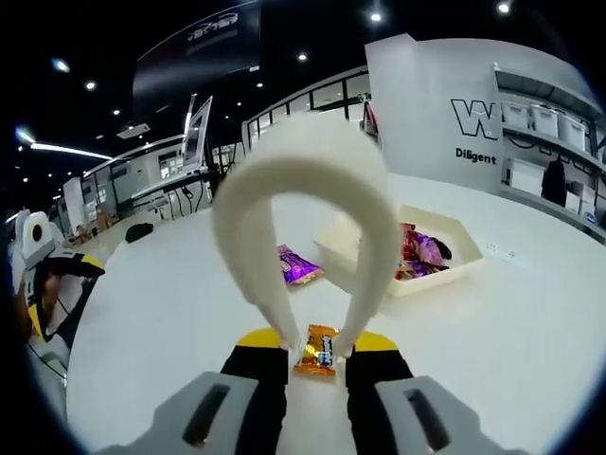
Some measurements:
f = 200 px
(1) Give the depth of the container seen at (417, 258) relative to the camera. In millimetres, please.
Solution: About 202 millimetres.
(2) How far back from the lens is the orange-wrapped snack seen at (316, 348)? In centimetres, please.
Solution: About 12.0 centimetres.
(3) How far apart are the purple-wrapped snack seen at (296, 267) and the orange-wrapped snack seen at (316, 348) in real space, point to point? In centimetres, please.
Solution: About 10.1 centimetres.
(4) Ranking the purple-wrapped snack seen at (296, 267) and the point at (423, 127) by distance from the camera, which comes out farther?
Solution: The point at (423, 127).
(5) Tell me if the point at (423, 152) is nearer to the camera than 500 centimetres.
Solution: Yes.
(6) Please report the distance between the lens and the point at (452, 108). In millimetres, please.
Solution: About 1530 millimetres.
